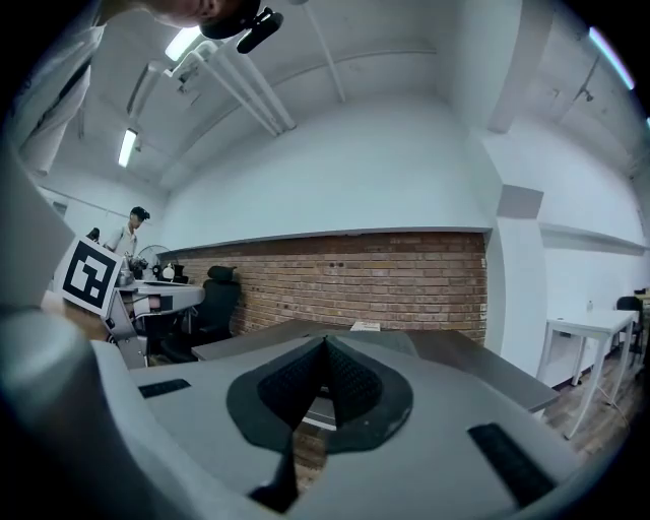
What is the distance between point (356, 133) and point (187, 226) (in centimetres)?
267.4

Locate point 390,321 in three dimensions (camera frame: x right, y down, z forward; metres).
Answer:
(0.429, 0.392, 0.934)

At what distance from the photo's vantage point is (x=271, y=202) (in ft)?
4.24

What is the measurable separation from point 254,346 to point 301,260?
0.77 meters

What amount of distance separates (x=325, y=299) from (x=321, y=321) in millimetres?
170

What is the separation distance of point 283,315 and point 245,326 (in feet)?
1.58

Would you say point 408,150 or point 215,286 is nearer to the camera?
point 408,150

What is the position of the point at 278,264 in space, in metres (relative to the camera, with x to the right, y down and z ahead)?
(-0.408, 0.021, 1.307)

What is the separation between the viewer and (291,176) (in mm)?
1268

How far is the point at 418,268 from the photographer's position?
92.6 centimetres

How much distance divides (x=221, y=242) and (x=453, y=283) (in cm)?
208.5

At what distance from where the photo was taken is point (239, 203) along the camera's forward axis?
1.47m

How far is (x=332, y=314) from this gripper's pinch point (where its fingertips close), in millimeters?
1025

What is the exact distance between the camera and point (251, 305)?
4.393ft

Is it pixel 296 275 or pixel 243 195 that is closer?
pixel 296 275

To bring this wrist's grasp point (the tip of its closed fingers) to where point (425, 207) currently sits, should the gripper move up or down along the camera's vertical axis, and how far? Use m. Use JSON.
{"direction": "up", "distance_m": 0.400}

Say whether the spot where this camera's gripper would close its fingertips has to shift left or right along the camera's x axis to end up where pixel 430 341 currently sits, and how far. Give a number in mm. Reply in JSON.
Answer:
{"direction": "right", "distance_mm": 553}

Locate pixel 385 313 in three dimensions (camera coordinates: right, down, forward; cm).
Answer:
(39.9, 34.1, 95.6)

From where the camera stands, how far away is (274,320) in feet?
4.03

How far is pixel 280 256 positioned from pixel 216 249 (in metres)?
1.03

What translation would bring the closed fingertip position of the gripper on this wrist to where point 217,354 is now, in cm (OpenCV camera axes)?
(-38.0, 28.1, 32.9)

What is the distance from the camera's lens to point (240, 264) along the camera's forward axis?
58.13 inches

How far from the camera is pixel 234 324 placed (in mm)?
1375

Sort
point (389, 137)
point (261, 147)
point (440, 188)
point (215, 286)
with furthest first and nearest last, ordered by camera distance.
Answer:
point (261, 147)
point (215, 286)
point (389, 137)
point (440, 188)

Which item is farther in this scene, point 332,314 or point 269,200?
point 269,200

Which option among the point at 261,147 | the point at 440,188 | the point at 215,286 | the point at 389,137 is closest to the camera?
the point at 440,188

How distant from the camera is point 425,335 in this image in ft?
2.47
